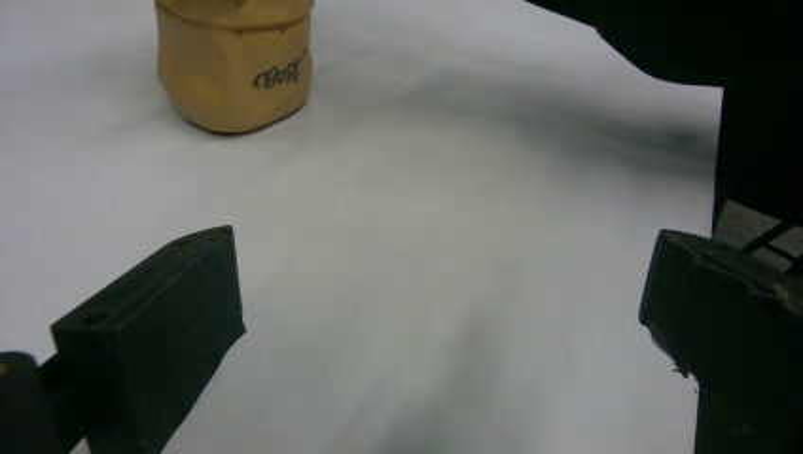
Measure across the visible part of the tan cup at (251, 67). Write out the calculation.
Actual size ≈ 8.0 cm
Edges: (158, 67), (311, 67)
Apparent size = 311 - 158 = 153 px
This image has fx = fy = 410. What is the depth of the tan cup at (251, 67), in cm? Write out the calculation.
Distance from the camera = focal length * actual size / apparent size = 410 * 8.0 / 153 = 21.4 cm
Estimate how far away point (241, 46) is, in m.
0.197
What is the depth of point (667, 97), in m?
0.378
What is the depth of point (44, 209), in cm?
17.7
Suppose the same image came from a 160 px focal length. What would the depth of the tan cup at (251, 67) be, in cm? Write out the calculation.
Distance from the camera = focal length * actual size / apparent size = 160 * 8.0 / 153 = 8.4 cm
